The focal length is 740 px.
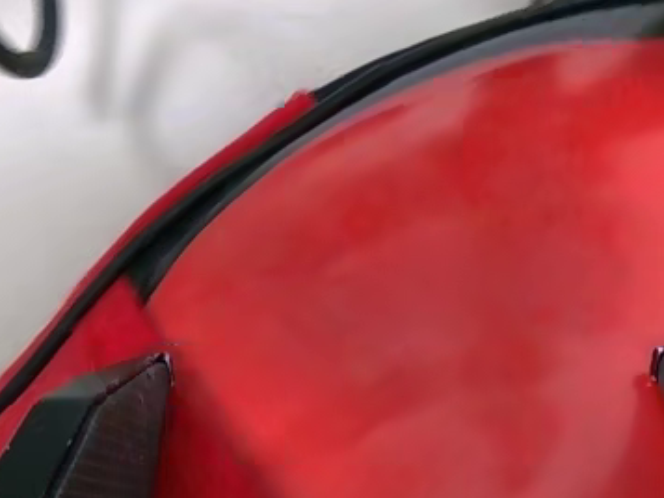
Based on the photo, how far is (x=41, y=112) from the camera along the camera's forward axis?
0.150 meters

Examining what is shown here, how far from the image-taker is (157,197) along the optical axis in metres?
0.139

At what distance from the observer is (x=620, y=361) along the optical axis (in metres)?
0.103

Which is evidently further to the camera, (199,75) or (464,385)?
(199,75)

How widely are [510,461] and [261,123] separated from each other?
0.072 meters

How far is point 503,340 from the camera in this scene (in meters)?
0.105

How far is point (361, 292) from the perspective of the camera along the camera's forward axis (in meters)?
0.109

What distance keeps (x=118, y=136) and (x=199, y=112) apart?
1.7cm

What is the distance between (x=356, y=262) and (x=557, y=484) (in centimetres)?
4.3

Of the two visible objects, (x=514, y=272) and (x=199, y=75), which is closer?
(x=514, y=272)

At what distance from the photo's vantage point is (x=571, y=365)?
10.3 centimetres

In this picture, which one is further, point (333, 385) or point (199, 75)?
point (199, 75)

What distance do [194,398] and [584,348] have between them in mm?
56

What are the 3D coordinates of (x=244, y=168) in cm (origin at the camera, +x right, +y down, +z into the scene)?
(-1.5, -1.3, 12.5)

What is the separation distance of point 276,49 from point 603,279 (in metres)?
0.087

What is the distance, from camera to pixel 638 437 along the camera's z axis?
0.316ft

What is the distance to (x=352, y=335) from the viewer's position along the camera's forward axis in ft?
0.346

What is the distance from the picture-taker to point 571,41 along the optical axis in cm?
14.3

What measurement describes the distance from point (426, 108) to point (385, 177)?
0.018 metres

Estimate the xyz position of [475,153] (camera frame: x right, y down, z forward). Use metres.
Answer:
(0.024, -0.016, 0.125)

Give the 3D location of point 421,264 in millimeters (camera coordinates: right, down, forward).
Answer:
(14, 3, 112)
